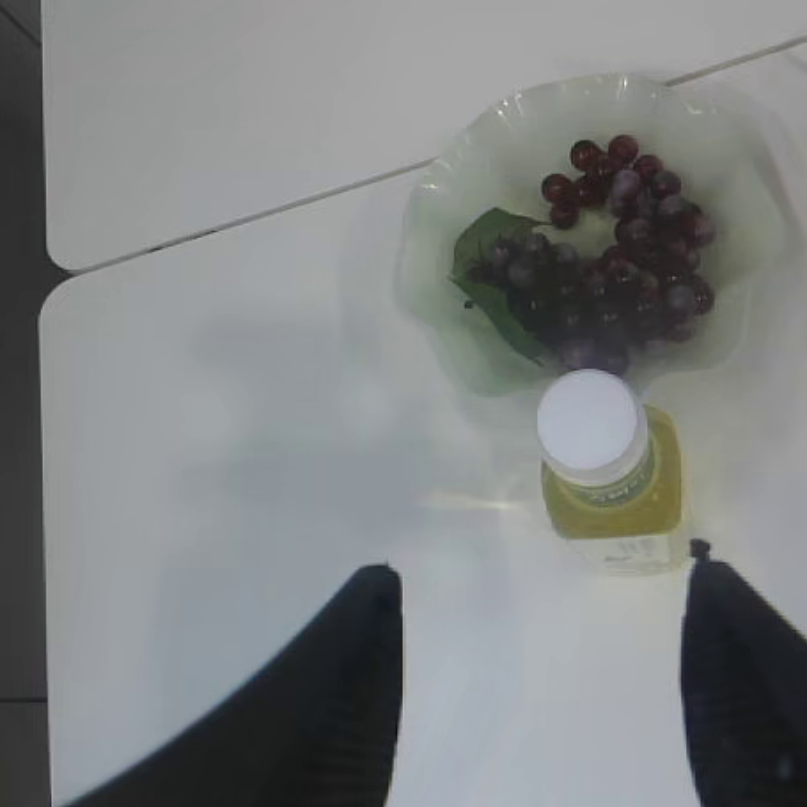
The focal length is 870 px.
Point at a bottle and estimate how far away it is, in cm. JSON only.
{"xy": [612, 451], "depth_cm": 30.6}
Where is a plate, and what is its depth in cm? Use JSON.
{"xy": [493, 167], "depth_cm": 55.6}
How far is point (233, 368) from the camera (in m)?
0.59
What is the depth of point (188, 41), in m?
0.71
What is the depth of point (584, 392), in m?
0.31
